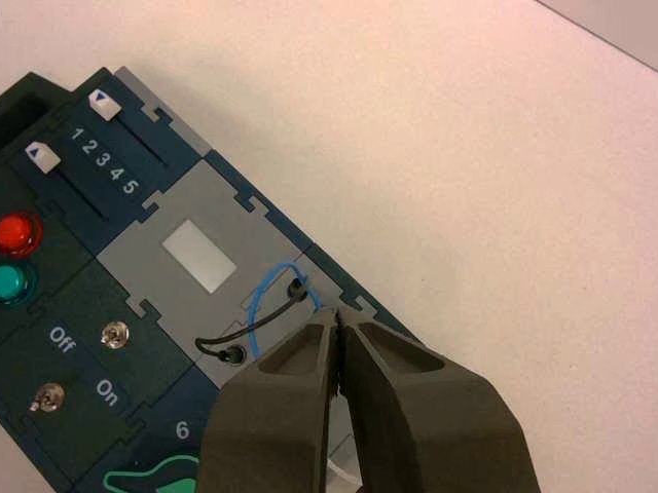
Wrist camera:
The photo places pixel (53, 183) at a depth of 0.293 m.
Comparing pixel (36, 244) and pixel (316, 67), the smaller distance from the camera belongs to pixel (36, 244).
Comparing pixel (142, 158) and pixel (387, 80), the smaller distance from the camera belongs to pixel (142, 158).
